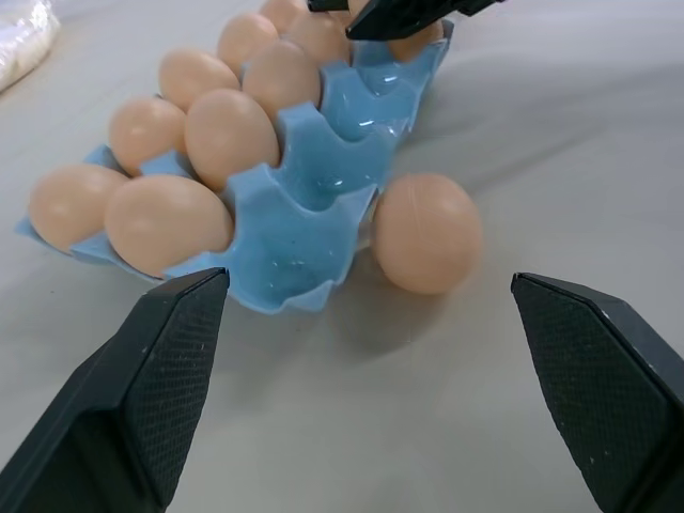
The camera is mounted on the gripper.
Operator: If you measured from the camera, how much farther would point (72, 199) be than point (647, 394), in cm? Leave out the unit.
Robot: 10.2
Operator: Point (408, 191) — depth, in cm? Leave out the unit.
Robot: 14.8
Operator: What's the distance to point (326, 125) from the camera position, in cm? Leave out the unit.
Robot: 19.4
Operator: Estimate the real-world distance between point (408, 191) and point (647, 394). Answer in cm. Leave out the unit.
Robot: 10.0
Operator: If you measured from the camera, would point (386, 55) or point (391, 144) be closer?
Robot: point (391, 144)
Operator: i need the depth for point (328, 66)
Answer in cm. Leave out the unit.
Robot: 22.2
